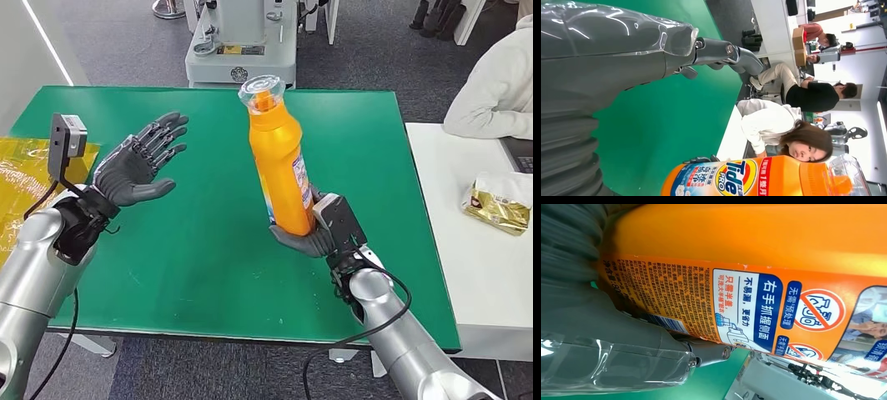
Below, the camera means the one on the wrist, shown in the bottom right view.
what depth is the spot at pixel (741,378) at
Report lengths in m. Reply in plain English. -> It's 1.34 meters away.
